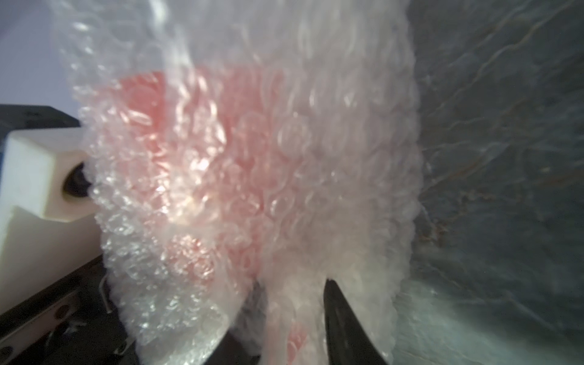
Under 30mm from the camera, point (244, 347)? -> No.
Between point (337, 345) and point (517, 74), how far is it? -> About 95mm, straight-line.
Is point (357, 293) nearer the camera than point (517, 74), or is it the reverse? -> It's point (517, 74).
Work out how far point (526, 155) is from the camera's viewpoint. -> Depth: 63mm.
Quick check: how far is point (467, 101) from point (357, 293)? -> Estimated: 87mm.
What depth does the camera see point (337, 345) at? -> I'd estimate 65mm.
Distance of point (458, 79) from the lens? -> Maybe 70mm.
Between point (526, 155) and point (244, 347), how far is it? -> Roughly 102mm in a straight line.
